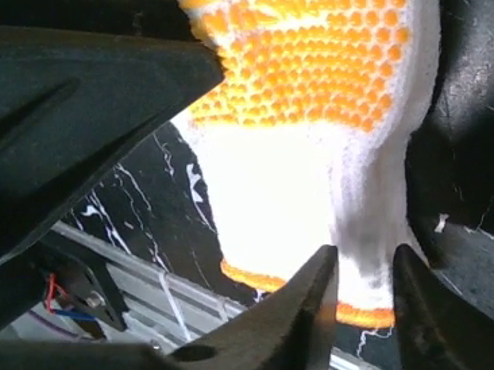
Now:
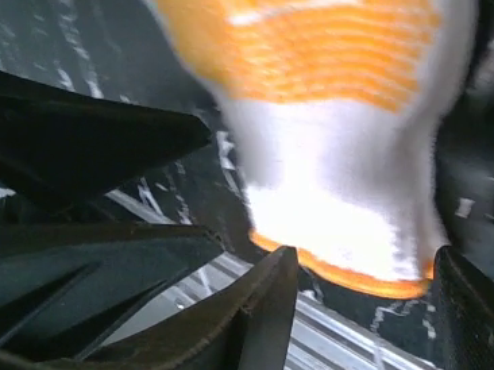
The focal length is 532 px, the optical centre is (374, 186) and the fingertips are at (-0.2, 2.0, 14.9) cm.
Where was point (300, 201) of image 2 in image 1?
[274, 229]
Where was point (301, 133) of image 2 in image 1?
[274, 156]
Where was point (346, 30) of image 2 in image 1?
[313, 51]
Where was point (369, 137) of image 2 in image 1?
[343, 157]
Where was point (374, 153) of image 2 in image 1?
[349, 174]
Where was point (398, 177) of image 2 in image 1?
[374, 198]
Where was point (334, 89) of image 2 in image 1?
[304, 111]
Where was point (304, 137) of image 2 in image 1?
[277, 160]
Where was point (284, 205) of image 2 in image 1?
[257, 234]
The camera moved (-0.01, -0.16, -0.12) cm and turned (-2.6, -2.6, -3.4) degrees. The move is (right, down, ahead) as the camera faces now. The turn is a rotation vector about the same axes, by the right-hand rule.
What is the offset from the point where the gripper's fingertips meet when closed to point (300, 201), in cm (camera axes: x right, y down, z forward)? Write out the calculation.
In image 1: (274, 229)
Lens distortion: small
Corrected for the turn = (274, 229) rotated by (2.6, 2.6, 3.4) degrees = (297, 199)
Parallax in x = 297 - 300 = -3 px, too small to triangulate
Estimated depth ≈ 17.5 cm
Right of the camera = (x - centre x) · depth / focal length = (300 - 374) · 17.5 / 532 = -2.4 cm
Down from the camera = (y - centre y) · depth / focal length = (201 - 186) · 17.5 / 532 = 0.5 cm
From the fingertips = (right, down, depth) - fingertips = (-2.4, 0.5, 17.5) - (-0.2, 2.0, 14.9) = (-2.2, -1.5, 2.6) cm
Between the fingers? no
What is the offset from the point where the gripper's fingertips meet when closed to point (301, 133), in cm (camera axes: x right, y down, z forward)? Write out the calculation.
In image 1: (274, 156)
Lens distortion: small
Corrected for the turn = (274, 156) rotated by (2.6, 2.6, 3.4) degrees = (301, 127)
Parallax in y = 127 - 133 = -6 px, too small to triangulate
Estimated depth ≈ 15.7 cm
Right of the camera = (x - centre x) · depth / focal length = (301 - 374) · 15.7 / 532 = -2.2 cm
Down from the camera = (y - centre y) · depth / focal length = (133 - 186) · 15.7 / 532 = -1.6 cm
From the fingertips = (right, down, depth) - fingertips = (-2.2, -1.6, 15.7) - (-0.2, 2.0, 14.9) = (-2.0, -3.6, 0.8) cm
Between the fingers? no
